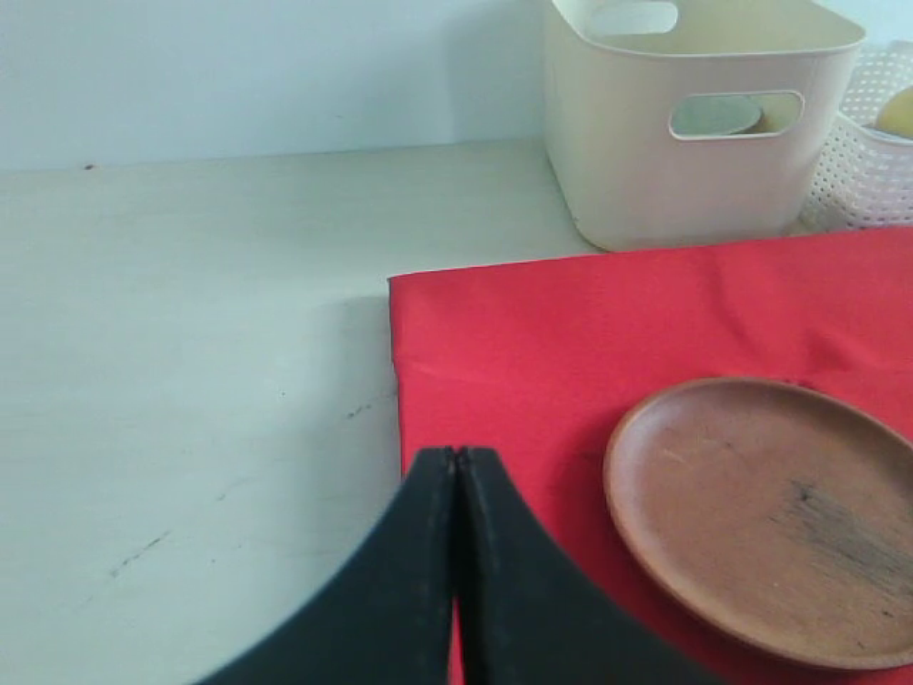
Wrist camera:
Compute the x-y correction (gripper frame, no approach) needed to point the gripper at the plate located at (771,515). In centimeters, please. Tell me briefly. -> Go 12.9 centimeters right and 11.0 centimeters down.
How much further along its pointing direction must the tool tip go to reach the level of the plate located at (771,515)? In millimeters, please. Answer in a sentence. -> Along the gripper's pointing direction, the plate located at (771,515) lies ahead of the fingertips by 144 millimeters.
